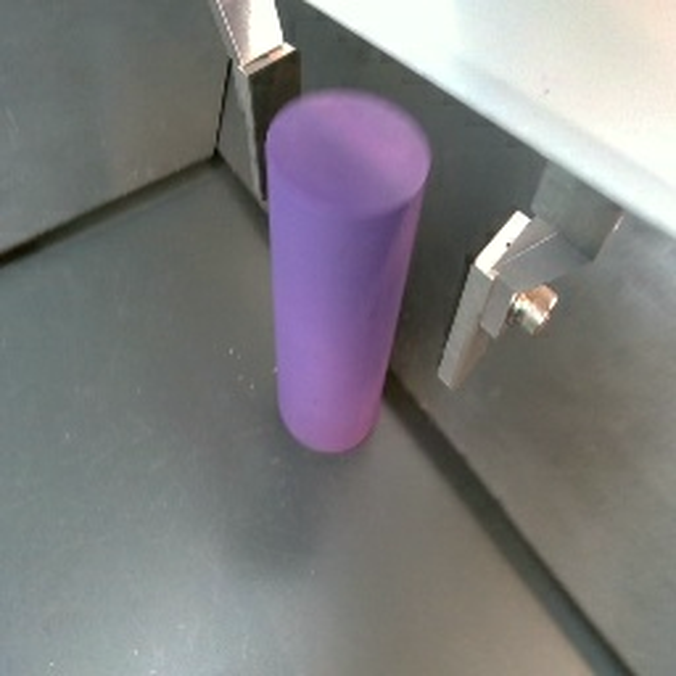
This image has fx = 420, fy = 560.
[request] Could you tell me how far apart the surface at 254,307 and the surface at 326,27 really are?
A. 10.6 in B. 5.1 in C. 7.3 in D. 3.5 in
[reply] B.
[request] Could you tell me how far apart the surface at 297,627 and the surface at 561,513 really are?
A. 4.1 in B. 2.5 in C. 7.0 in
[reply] A.
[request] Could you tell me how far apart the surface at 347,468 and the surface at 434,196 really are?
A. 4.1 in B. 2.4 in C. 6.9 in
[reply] A.
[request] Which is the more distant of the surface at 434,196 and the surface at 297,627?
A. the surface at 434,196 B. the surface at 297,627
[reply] A.
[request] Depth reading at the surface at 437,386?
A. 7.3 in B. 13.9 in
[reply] A.
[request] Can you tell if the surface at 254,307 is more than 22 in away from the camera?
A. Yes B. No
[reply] B.
